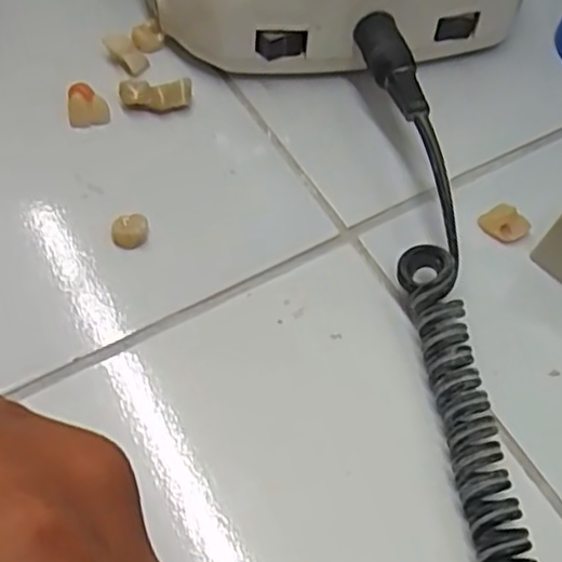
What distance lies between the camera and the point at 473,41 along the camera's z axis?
28.6 centimetres

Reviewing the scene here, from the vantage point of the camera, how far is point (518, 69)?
12.87 inches

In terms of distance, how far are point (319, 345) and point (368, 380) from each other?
0.75 inches

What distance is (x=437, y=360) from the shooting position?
0.704 ft

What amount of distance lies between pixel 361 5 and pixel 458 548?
0.183m

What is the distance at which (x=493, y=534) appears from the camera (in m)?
0.190

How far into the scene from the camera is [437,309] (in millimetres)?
221

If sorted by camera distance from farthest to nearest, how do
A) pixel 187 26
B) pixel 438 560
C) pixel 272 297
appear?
pixel 187 26 → pixel 272 297 → pixel 438 560

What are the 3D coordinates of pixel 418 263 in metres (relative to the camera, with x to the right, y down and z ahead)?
(0.045, -0.006, 0.233)

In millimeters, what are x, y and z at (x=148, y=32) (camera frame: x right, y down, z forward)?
(-52, -98, 284)

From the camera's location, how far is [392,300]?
0.793ft

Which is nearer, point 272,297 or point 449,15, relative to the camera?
point 272,297

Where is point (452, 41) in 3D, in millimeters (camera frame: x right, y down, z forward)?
(68, -96, 283)

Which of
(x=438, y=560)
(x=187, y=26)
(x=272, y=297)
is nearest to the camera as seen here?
(x=438, y=560)

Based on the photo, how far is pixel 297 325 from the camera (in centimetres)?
23.3

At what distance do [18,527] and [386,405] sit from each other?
124 mm

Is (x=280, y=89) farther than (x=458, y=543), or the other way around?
(x=280, y=89)

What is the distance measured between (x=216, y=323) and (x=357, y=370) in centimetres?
4.7

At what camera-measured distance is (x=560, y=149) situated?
0.281m

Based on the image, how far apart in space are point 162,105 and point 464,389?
0.149m

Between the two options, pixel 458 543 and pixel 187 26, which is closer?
pixel 458 543

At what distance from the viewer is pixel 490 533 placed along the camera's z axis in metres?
0.190
